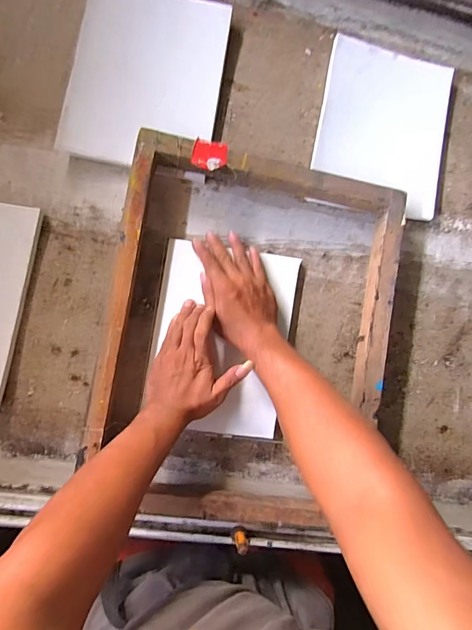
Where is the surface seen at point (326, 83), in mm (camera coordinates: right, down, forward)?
(143, -367, 589)

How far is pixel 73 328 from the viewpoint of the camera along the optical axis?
53.2cm

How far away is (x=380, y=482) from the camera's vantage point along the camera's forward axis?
31.5 centimetres

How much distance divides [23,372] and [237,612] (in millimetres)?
393

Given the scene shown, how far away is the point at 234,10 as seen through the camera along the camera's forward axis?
1.884 ft

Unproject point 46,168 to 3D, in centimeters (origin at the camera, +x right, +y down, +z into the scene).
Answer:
(-26.7, -20.7, 53.1)

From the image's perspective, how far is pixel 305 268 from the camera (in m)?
0.583

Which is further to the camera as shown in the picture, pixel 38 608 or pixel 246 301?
pixel 246 301

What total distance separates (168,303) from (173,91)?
30.9 centimetres

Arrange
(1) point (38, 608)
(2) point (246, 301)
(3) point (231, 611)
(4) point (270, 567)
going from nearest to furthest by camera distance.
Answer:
(1) point (38, 608)
(3) point (231, 611)
(2) point (246, 301)
(4) point (270, 567)

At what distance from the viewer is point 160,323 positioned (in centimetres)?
54.4

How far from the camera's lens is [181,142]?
51.6cm

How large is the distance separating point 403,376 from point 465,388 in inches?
4.23

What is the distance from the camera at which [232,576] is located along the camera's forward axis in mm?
507

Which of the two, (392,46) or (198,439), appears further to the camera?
(392,46)

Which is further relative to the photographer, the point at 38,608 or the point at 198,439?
the point at 198,439

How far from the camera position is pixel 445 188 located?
617 mm

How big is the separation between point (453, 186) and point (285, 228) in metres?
0.299

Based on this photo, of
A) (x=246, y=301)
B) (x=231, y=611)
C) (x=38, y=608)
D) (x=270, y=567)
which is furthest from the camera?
(x=270, y=567)

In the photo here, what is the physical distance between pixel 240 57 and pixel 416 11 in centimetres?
30.5

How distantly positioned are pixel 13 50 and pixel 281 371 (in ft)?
1.892

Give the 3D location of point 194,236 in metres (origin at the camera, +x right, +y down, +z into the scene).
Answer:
(-0.062, -0.118, 0.561)

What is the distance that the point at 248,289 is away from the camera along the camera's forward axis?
522mm
